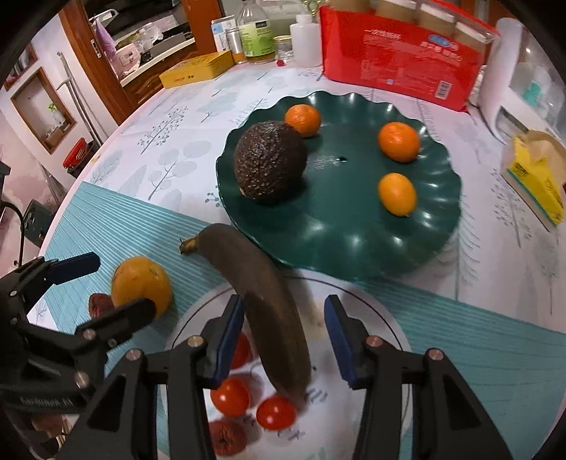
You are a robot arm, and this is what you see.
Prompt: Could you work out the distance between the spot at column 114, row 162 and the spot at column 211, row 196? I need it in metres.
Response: They're about 0.267 m apart.

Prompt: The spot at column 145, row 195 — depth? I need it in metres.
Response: 0.226 m or so.

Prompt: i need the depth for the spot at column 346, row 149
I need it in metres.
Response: The camera is 0.208 m from the spot at column 346, row 149.

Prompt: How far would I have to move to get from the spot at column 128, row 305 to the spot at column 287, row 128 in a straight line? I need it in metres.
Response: Estimated: 0.164 m.

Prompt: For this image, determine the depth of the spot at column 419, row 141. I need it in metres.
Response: About 0.172 m.

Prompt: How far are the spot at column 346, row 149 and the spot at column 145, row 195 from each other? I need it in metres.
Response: Around 0.244 m, point to point.

